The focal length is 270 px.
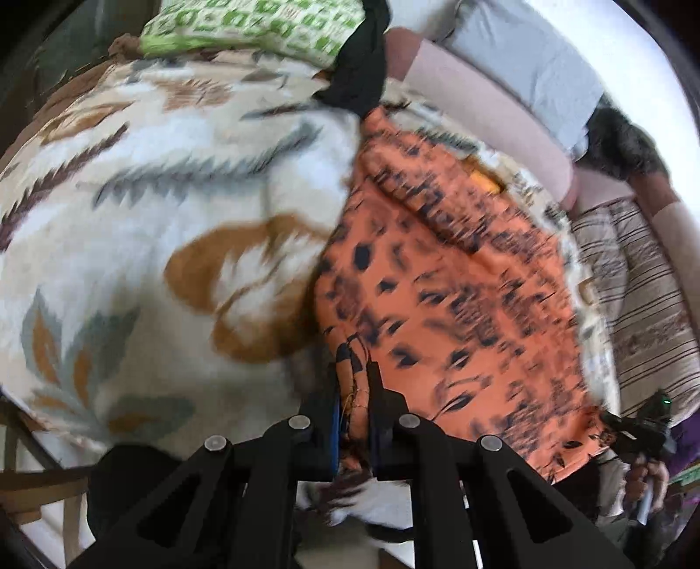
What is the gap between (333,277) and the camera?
18.9 centimetres

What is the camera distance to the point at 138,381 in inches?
4.52

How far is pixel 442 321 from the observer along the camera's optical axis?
0.217 m

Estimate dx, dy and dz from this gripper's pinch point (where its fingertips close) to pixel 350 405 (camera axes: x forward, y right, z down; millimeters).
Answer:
(-33, 1, 5)

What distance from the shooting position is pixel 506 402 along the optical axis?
209mm

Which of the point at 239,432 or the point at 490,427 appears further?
the point at 490,427

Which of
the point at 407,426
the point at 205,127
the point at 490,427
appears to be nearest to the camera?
the point at 407,426

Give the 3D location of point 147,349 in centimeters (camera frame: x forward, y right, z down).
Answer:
(12.3, -11.7, 2.8)

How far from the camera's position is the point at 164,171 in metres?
0.176

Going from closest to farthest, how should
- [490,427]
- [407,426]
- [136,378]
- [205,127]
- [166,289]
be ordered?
[407,426] < [136,378] < [166,289] < [490,427] < [205,127]

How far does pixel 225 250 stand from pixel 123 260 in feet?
0.252

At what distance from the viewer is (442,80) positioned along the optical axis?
45.2 centimetres

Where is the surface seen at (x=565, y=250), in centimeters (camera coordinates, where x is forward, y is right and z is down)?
(54.3, 58.9, -13.8)

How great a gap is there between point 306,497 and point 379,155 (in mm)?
325

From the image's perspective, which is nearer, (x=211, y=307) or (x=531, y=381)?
(x=211, y=307)

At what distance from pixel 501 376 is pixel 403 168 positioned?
0.247 m

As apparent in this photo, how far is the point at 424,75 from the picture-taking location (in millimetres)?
448

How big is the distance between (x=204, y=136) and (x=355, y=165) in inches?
6.84

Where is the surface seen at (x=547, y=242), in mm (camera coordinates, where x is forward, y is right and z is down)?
(426, 404, -118)

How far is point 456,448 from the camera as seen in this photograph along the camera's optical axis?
0.069 m

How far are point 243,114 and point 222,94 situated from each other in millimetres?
81

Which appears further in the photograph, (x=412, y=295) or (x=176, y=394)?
(x=412, y=295)

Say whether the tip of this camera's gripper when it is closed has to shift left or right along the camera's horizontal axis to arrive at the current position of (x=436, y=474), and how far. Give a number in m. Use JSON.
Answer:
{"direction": "right", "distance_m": 0.022}

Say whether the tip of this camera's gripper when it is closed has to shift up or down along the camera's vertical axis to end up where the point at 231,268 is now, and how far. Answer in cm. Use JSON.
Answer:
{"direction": "up", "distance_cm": 5.6}

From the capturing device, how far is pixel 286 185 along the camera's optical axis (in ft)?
0.665

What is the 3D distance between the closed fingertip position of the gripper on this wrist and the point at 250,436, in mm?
69

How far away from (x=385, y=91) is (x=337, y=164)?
1.109 feet
